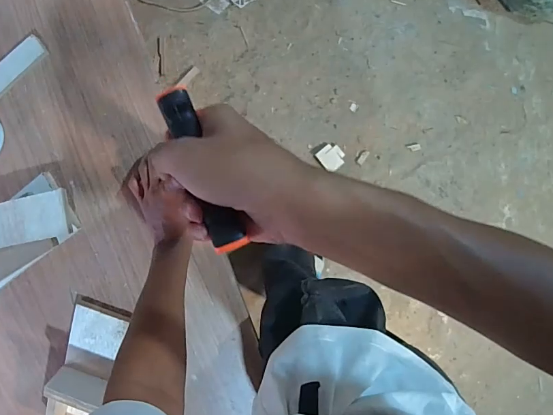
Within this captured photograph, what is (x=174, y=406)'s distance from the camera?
0.345m

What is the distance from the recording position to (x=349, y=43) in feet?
4.418

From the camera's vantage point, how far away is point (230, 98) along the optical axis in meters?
1.329

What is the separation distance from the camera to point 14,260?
56.4cm

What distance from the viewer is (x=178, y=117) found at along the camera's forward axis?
270 mm

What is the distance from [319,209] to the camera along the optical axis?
223 millimetres

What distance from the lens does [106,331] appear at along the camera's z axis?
595 millimetres

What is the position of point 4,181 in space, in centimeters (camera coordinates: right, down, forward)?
(-43.8, -5.8, 58.2)

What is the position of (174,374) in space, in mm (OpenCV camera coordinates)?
(-98, 162, 379)

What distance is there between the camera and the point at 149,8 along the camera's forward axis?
1286 millimetres

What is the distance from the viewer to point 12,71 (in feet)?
1.828

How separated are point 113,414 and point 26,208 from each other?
37.9 centimetres

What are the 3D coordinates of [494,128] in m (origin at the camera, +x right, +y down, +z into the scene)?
(0.825, -0.322, 1.416)
